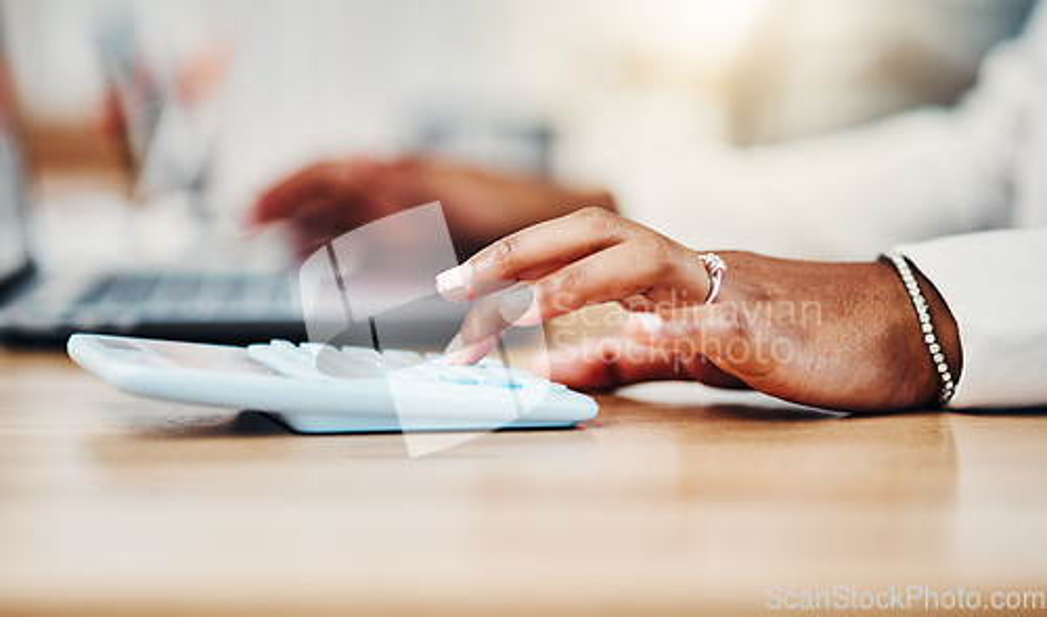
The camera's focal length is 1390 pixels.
Question: Depth of the spot at <578, 270> from the viewer, in m? Roughly is fine. Return JSON.
Answer: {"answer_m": 0.46}

Question: How far from the white calculator near <333, 385> is the beaded bracelet near <926, 329>, in m? Roughly is fine. Return JSON.
Answer: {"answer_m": 0.21}

Question: What distance is there between the spot at <578, 270> and the spot at <715, 302>, in m? Roughly is fine. Return JSON.
Answer: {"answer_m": 0.05}

Question: Estimate how far the spot at <899, 350> lies from the spot at <468, 390> in the physical scene. (in m) Roughly is fine. Return JSON.
Answer: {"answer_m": 0.16}

Question: I want the depth gap: how far behind the white calculator near <333, 385> is the spot at <899, 350>, in m? Roughly is fine. Return JSON.
Answer: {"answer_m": 0.07}

Question: Say whether the beaded bracelet near <926, 329> is located less than 0.3 metres from the camera that shot this. Return JSON.
Answer: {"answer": false}

Question: Depth estimate for the spot at <715, 302>, please. (in m) Roughly is fine. Return JSON.
Answer: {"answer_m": 0.48}

